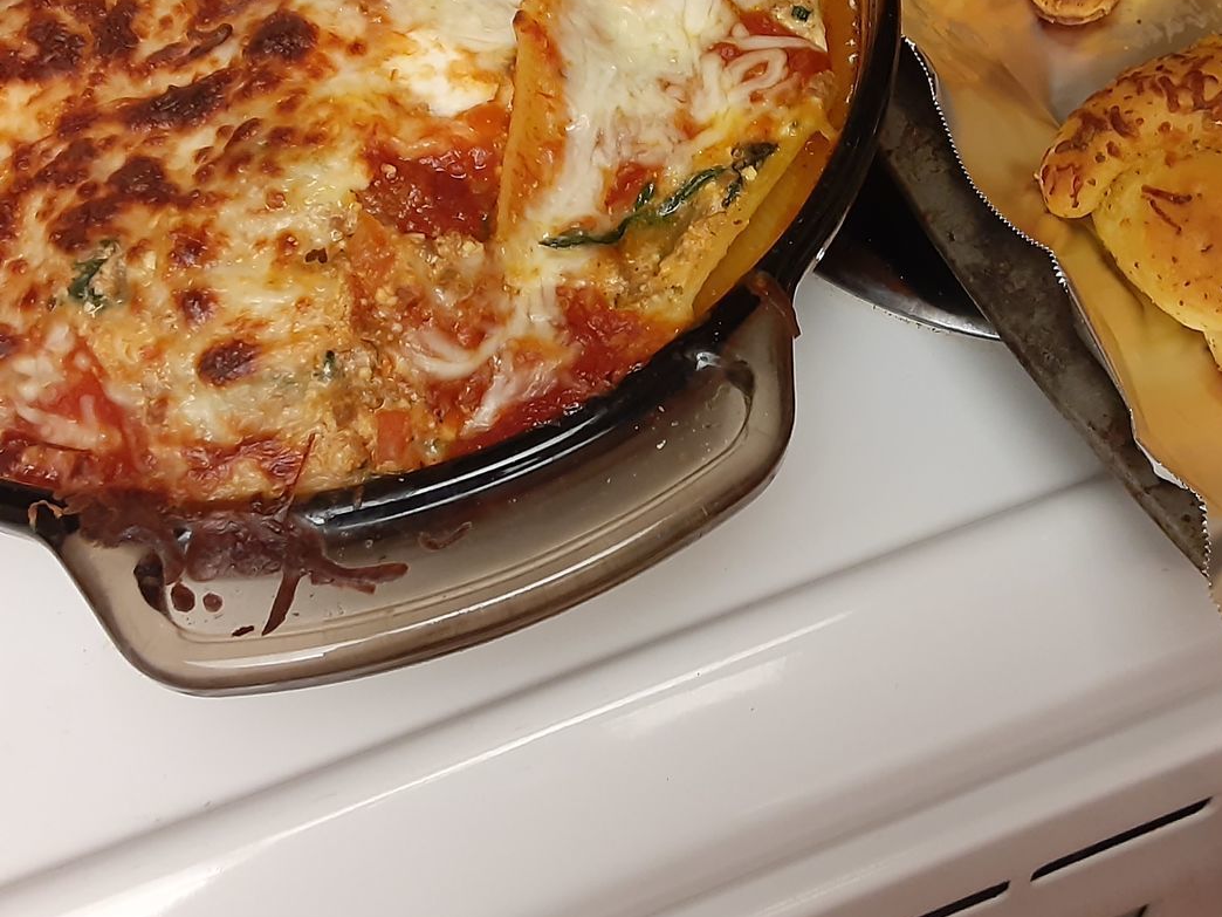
length the glass dish handle at (475, 540) please
5.5 inches

